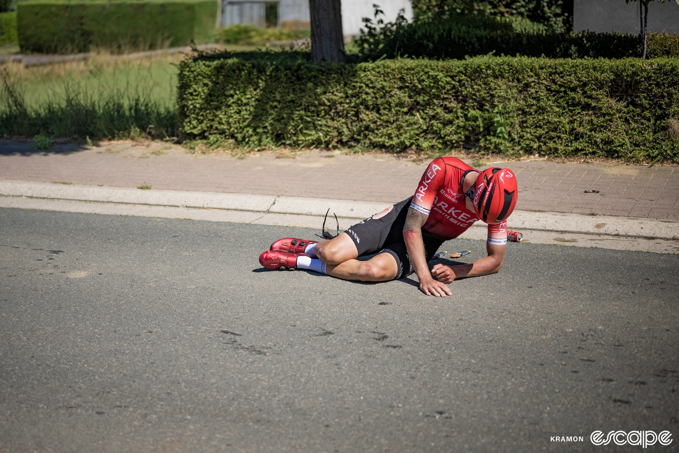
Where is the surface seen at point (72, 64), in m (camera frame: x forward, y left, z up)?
(20.38, 8.64, 5.24)

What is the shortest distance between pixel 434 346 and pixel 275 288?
1.48 m

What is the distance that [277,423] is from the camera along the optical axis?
3086mm

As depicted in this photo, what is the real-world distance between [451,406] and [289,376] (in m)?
0.91

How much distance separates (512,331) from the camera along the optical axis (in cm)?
398

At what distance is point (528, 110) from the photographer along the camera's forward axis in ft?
27.3

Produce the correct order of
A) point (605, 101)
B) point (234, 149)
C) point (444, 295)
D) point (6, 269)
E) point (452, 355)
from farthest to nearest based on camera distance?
point (234, 149), point (605, 101), point (6, 269), point (444, 295), point (452, 355)

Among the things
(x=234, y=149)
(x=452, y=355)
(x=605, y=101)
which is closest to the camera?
(x=452, y=355)

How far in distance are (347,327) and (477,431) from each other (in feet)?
4.28

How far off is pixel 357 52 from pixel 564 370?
901 centimetres

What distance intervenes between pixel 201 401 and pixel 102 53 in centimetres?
2099

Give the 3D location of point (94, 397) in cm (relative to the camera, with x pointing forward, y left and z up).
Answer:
(333, 130, -91)

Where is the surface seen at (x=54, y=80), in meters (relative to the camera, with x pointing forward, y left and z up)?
(16.91, 7.66, 3.91)

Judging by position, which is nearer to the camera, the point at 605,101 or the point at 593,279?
the point at 593,279

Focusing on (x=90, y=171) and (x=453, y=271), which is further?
(x=90, y=171)

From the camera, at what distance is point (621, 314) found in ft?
13.7

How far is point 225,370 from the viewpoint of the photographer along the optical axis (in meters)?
3.57

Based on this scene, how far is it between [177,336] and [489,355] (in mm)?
1940

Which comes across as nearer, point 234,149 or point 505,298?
point 505,298

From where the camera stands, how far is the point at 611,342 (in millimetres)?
3805

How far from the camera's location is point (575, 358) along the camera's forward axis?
11.9 ft

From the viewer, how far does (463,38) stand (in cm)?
1120

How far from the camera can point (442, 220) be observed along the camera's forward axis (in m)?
4.68
